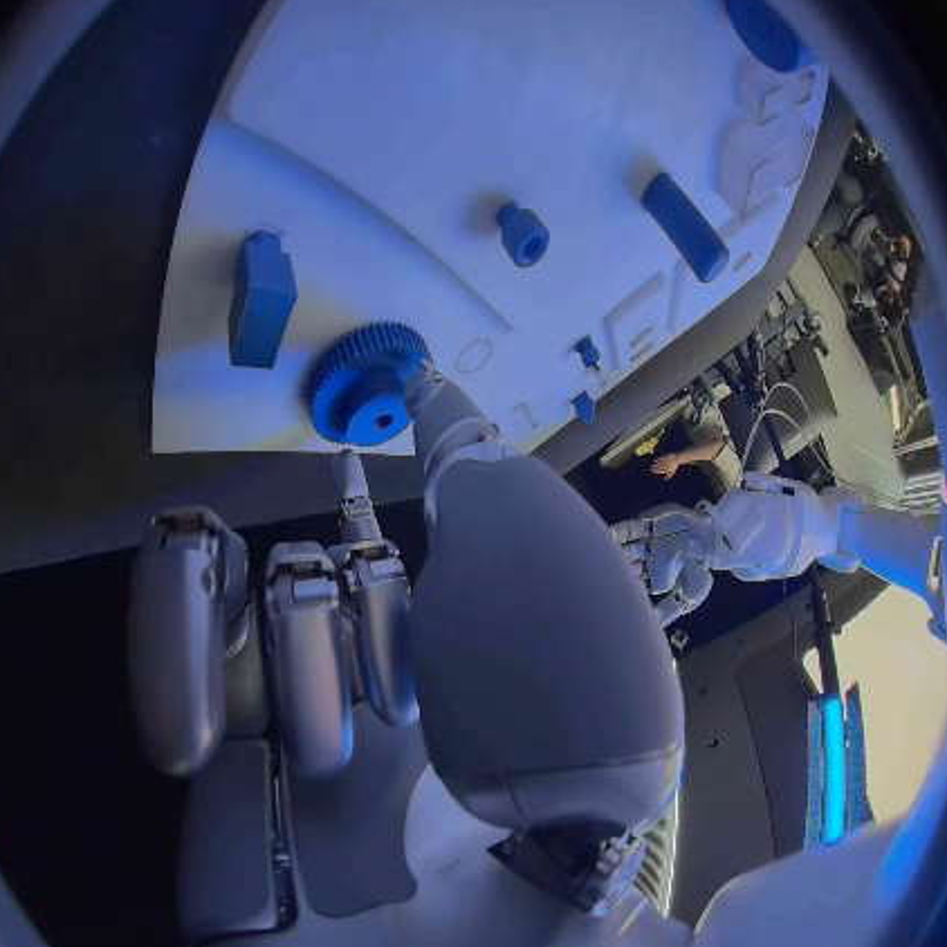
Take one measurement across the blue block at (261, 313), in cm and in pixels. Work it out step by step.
True size ≈ 3.2 cm
Edge pixels: (254, 369), (273, 233)
Apparent size = √((273 − 254)² + (369 − 233)²) = 137 px
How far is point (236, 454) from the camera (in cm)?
13.6
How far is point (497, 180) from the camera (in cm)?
6.5
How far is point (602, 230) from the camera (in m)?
0.09
